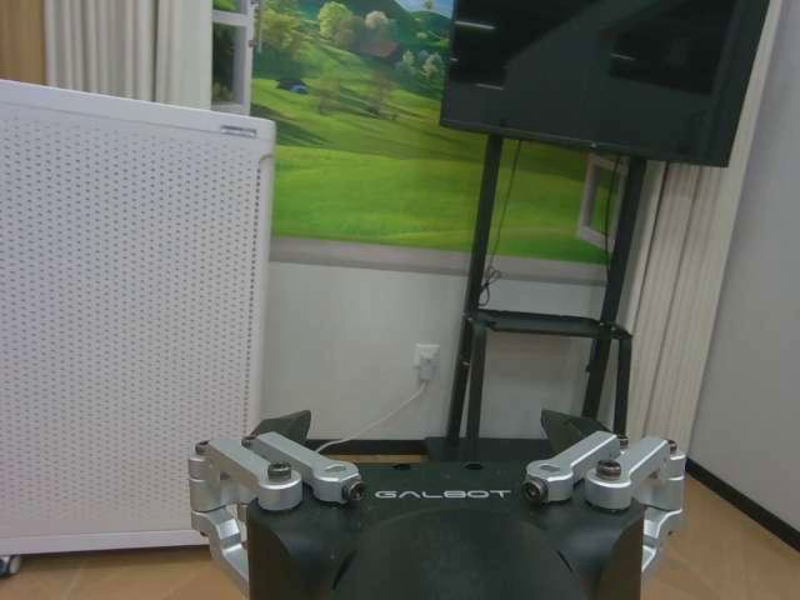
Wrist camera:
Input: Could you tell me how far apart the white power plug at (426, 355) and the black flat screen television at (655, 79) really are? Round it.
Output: 45 inches
